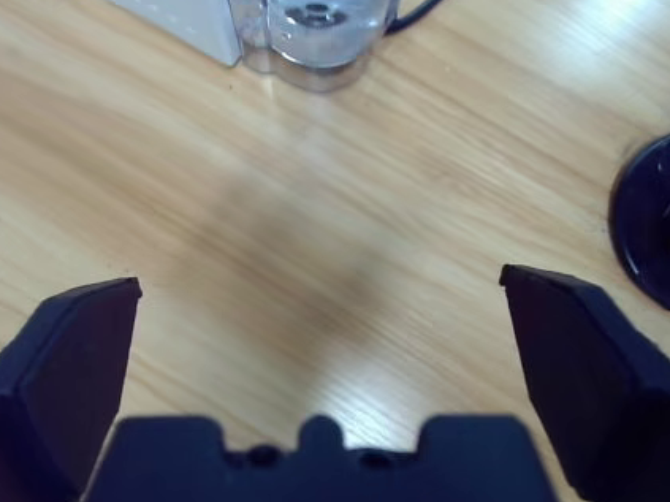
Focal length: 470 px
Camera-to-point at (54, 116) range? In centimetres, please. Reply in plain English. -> The range from the camera to the point at (54, 116) is 27.5 cm.
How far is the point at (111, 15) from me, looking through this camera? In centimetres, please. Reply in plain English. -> Judging by eye, the point at (111, 15) is 29.0 cm from the camera.
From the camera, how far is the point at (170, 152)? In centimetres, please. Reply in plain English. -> The distance from the camera to the point at (170, 152) comes out to 27.6 cm.
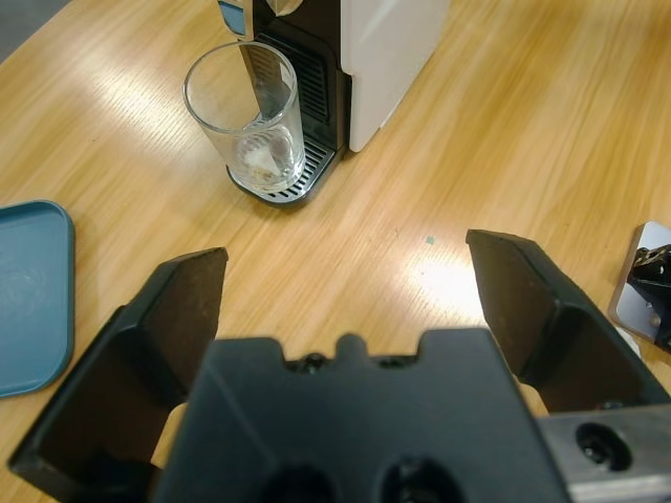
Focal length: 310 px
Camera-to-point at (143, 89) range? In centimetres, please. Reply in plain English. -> The range from the camera to the point at (143, 89) is 32.9 cm.
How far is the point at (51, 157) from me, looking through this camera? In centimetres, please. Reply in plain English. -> Judging by eye, the point at (51, 157) is 30.5 cm from the camera.
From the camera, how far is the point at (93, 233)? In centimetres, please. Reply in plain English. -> The distance from the camera to the point at (93, 233) comes out to 28.6 cm.
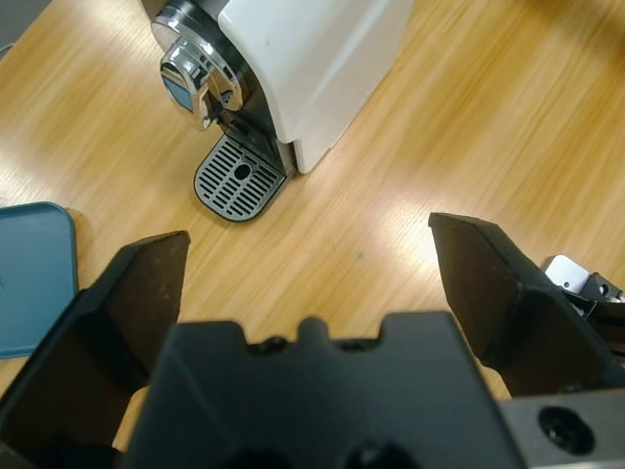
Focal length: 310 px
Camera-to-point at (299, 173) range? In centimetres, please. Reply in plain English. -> The range from the camera to the point at (299, 173) is 36.4 cm.
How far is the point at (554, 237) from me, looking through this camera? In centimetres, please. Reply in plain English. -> Judging by eye, the point at (554, 237) is 34.7 cm from the camera.
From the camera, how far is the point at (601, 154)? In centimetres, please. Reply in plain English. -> The distance from the camera to the point at (601, 154) comes out to 36.0 cm.
